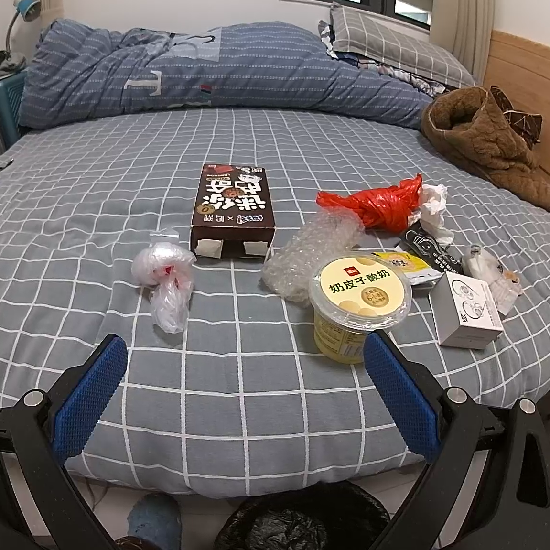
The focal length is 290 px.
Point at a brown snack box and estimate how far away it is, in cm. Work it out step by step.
Location: (233, 211)
Opposite edges: (193, 210), (273, 214)
Span in pixels = √((273 − 193)² + (214 − 210)²) = 80 px
True span ≈ 9.0 cm
Depth = focal length × true span / span in pixels = 290 × 9.0 / 80 = 32.6 cm
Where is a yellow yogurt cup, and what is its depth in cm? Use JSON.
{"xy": [357, 307], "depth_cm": 20.3}
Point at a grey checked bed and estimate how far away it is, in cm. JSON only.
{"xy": [199, 397], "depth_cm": 21.4}
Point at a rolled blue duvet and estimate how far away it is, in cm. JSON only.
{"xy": [199, 72], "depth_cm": 77.2}
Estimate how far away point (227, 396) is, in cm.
21.8
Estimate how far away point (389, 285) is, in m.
0.221
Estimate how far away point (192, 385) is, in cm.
22.1
